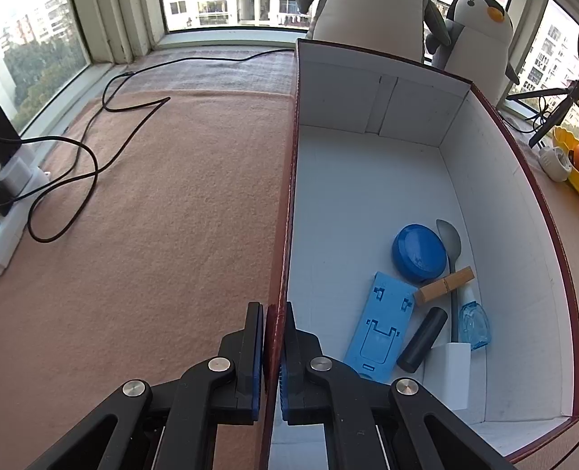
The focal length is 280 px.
depth at the black cylinder near (421, 339): 170 mm
shallower of the wooden clip near (446, 284) and the grey spoon near (449, 241): The wooden clip
the blue phone stand near (385, 327) camera range: 182 mm
depth reading for the blue round lid near (419, 251): 205 mm
depth at the white block near (451, 372): 142 mm
